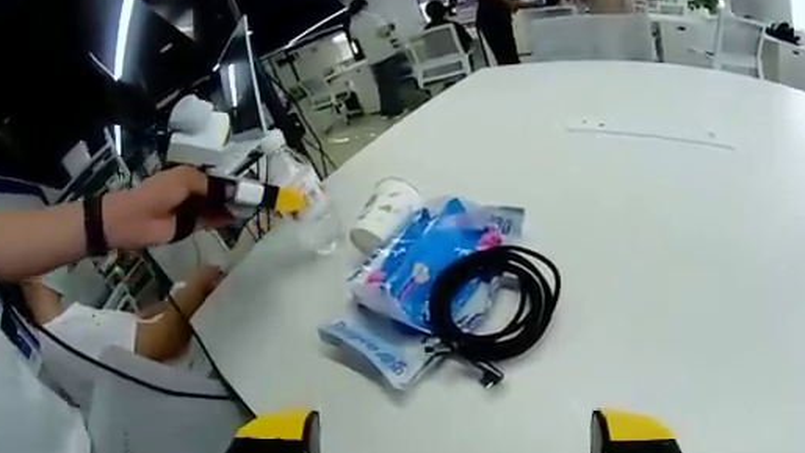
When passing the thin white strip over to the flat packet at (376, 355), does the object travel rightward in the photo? no
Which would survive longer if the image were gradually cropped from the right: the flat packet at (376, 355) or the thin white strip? the flat packet
